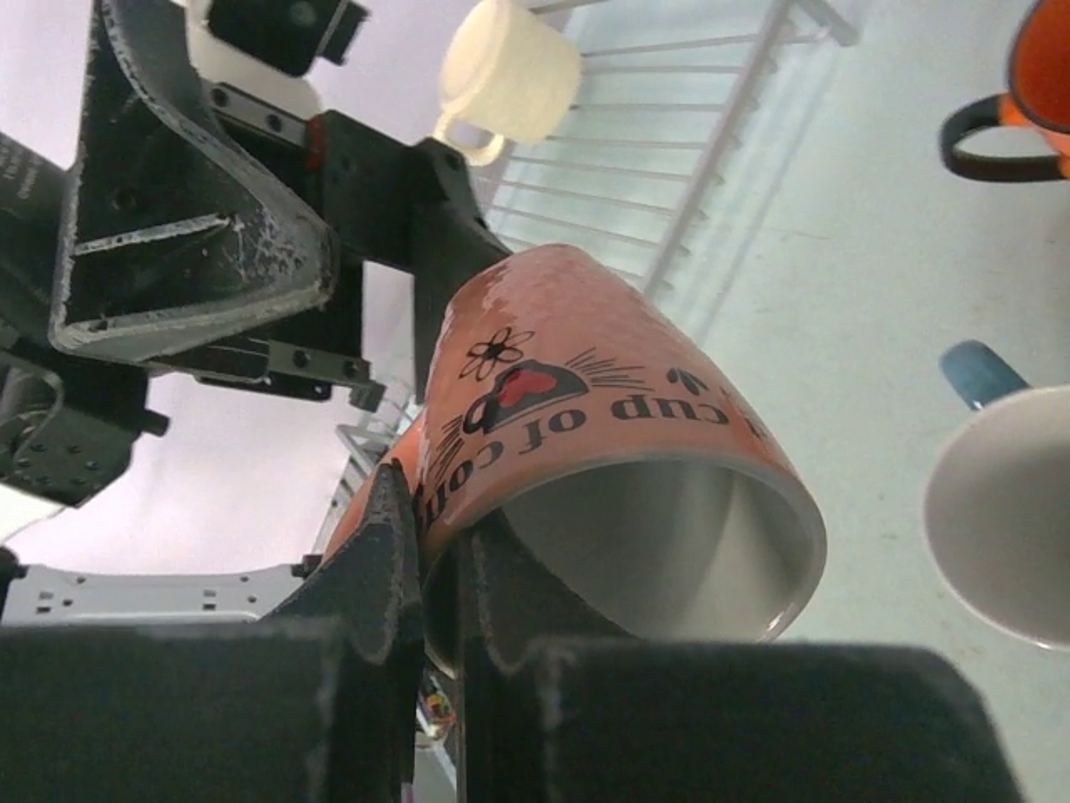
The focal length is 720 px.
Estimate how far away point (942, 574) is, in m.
0.237
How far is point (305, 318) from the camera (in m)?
0.243
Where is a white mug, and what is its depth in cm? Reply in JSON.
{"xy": [1040, 480], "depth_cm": 25.9}
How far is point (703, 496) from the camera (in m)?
0.145
